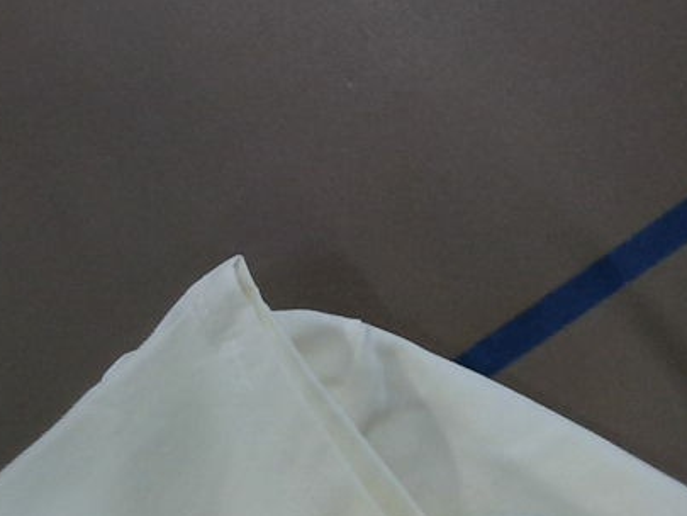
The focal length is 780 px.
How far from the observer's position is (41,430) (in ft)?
0.82

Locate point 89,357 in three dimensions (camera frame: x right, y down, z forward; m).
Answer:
(-0.081, 0.031, 0.248)

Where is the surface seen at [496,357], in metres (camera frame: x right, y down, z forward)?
(0.043, 0.028, 0.229)

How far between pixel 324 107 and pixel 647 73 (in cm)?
9.4

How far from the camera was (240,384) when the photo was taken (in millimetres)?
199

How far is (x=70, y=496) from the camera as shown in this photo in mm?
208

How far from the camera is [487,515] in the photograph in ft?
0.68

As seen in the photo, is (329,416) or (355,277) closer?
(329,416)

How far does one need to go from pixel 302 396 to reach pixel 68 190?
0.367ft

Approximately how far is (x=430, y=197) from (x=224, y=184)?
64mm

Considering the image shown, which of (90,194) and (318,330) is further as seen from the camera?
(90,194)

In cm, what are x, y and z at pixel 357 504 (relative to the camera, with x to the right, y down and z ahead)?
(0.3, 5.9, 19.4)

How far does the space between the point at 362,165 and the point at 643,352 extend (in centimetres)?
9.5

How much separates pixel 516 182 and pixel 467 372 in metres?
0.06

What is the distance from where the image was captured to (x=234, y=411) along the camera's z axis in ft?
0.65

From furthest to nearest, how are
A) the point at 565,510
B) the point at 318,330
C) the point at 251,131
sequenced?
the point at 251,131 > the point at 318,330 > the point at 565,510

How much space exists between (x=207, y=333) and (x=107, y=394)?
0.114ft

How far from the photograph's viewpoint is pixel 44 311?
0.25 meters

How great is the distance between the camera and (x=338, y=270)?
237mm

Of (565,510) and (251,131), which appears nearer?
(565,510)

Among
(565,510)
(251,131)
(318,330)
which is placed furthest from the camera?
(251,131)

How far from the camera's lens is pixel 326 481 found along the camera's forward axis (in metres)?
0.19

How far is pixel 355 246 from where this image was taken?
9.33 inches
